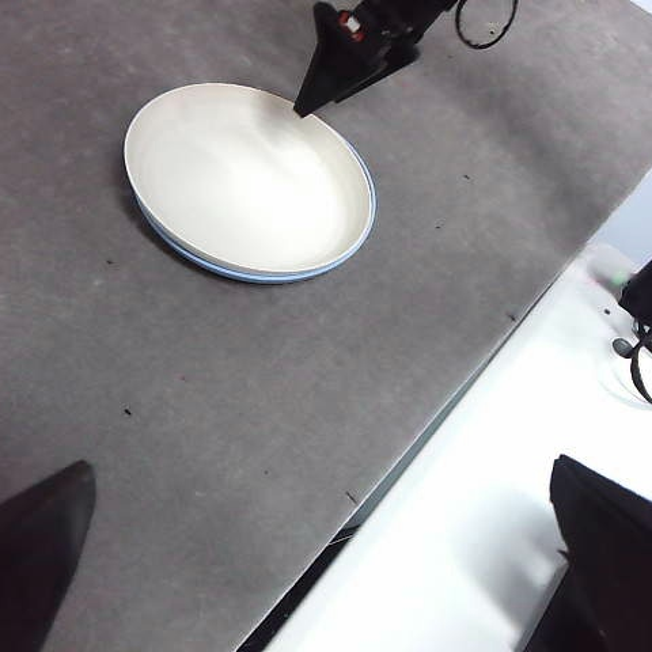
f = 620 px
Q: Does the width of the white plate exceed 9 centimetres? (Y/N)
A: Y
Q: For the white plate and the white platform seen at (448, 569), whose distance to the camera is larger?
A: The white plate
